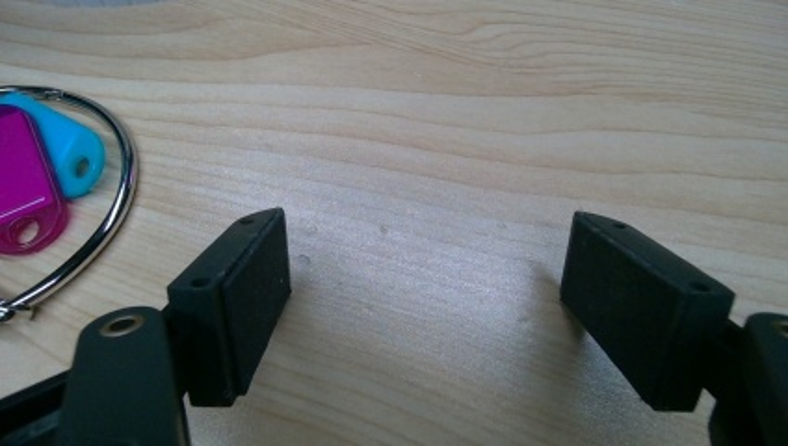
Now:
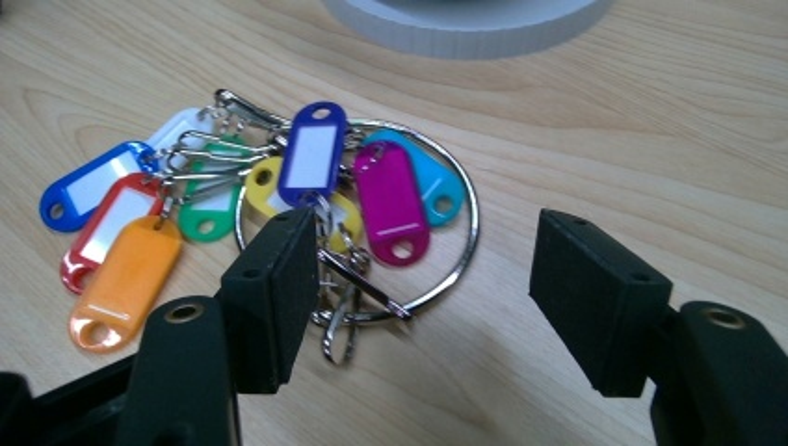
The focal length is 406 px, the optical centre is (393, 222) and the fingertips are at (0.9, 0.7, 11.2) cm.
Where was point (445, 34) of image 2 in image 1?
out of view
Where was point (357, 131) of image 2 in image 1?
out of view
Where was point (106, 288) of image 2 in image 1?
out of view
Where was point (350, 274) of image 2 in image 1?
out of view
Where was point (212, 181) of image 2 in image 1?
out of view
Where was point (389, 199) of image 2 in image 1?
[7, 176]
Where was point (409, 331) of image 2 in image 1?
[25, 327]
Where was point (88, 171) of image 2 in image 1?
out of view
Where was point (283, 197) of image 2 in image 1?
out of view
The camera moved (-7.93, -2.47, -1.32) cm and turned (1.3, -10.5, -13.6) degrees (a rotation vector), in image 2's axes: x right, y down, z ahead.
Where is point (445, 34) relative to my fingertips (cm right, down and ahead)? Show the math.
Same point in image 1: out of view, so can't triangulate
Depth ≈ 18.0 cm
Right of the camera = (x − centre x) × depth ÷ focal length = (445 − 393) × 18.0 ÷ 406 = 2.3 cm
Down from the camera = (y − centre y) × depth ÷ focal length = (34 − 222) × 18.0 ÷ 406 = -8.3 cm
From the fingertips = (right, down, depth) − fingertips = (2.3, -8.3, 18.0) − (0.9, 0.7, 11.2) = (1.4, -9.0, 6.8) cm
Would the fingertips close on that exact spot? no
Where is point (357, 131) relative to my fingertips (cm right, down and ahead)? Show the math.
Same point in image 1: out of view, so can't triangulate
Depth ≈ 16.5 cm
Right of the camera = (x − centre x) × depth ÷ focal length = (357 − 393) × 16.5 ÷ 406 = -1.5 cm
Down from the camera = (y − centre y) × depth ÷ focal length = (131 − 222) × 16.5 ÷ 406 = -3.7 cm
From the fingertips = (right, down, depth) − fingertips = (-1.5, -3.7, 16.5) − (0.9, 0.7, 11.2) = (-2.4, -4.4, 5.3) cm
Would the fingertips close on that exact spot? no
